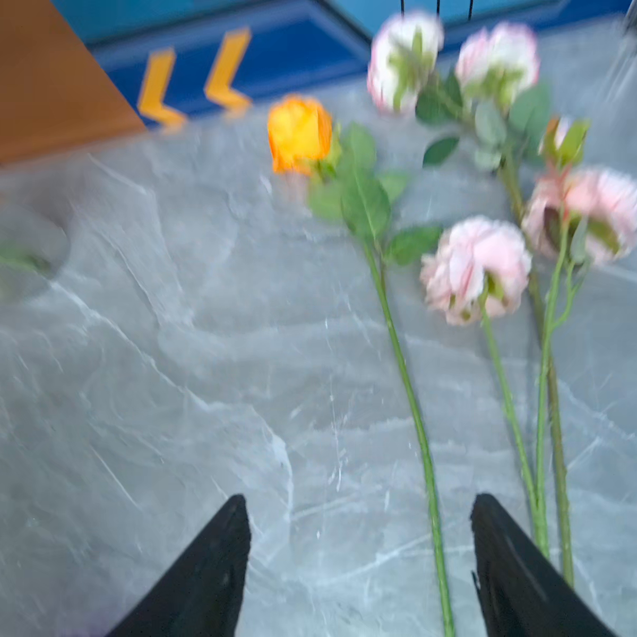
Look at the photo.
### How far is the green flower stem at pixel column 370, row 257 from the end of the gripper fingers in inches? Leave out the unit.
9.0

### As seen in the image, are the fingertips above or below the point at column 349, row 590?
above

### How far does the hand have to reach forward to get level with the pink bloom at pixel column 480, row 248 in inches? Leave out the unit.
6.6

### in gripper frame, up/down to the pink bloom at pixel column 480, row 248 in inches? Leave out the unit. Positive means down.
-0.5

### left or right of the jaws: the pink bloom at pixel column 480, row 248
right

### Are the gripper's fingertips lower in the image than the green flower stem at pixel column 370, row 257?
yes

